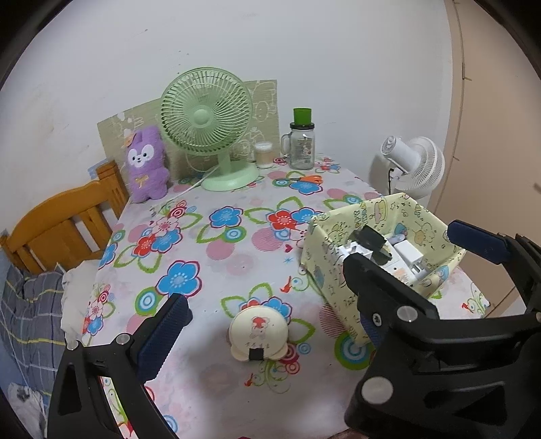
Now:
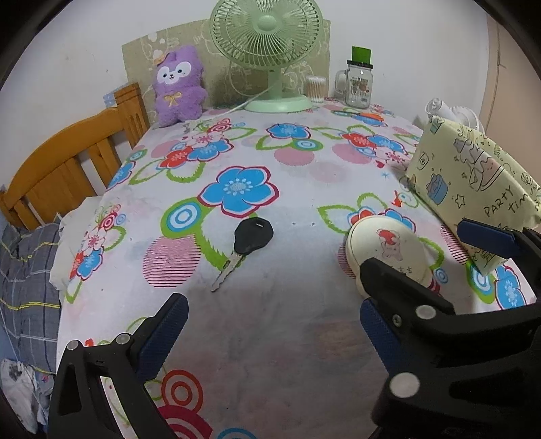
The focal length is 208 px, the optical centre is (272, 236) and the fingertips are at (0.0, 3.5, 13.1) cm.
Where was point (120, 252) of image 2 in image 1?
[113, 320]
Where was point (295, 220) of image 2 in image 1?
[206, 308]
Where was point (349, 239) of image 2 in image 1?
[231, 325]
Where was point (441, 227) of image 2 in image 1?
[323, 305]
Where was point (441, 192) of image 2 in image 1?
[321, 280]
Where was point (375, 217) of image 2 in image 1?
[255, 307]
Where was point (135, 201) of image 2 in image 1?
[119, 284]
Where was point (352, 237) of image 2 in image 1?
[233, 323]
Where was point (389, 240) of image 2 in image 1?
[259, 325]
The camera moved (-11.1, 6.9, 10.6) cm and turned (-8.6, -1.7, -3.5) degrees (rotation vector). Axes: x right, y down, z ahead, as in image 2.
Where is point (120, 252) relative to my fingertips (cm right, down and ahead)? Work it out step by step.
Same point in image 1: (113, 320)
Lens distortion: too large to triangulate
Estimated depth: about 16.7 cm
Right of the camera: about -15.2 cm
Down from the camera: about 1.6 cm
From the fingertips = (right, down, depth) - fingertips = (-15.2, 1.6, 16.7) - (0.0, 3.5, 13.1) = (-15.2, -1.9, 3.6) cm
Is that point where the fingertips would close? no
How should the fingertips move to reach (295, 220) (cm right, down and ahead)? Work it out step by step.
Same point in image 1: (206, 308)
Lens distortion: too large to triangulate
Estimated depth: about 18.3 cm
Right of the camera = (x - centre x) * depth / focal length = (295 - 272) * 18.3 / 208 = 2.0 cm
Down from the camera = (y - centre y) * depth / focal length = (220 - 236) * 18.3 / 208 = -1.4 cm
From the fingertips = (right, down, depth) - fingertips = (2.0, -1.4, 18.3) - (0.0, 3.5, 13.1) = (2.0, -4.9, 5.2) cm
Is that point where the fingertips would close? no
